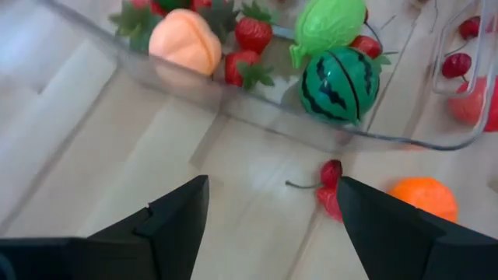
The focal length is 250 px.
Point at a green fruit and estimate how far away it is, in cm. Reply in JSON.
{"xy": [327, 22], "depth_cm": 20.4}
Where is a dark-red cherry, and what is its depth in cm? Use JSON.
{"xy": [331, 171], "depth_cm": 21.4}
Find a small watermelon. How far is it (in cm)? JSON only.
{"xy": [338, 85], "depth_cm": 17.7}
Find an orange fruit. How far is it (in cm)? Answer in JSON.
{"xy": [424, 197], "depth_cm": 20.2}
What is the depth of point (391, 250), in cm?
7.2
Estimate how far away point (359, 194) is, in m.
0.088
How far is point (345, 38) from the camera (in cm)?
20.9
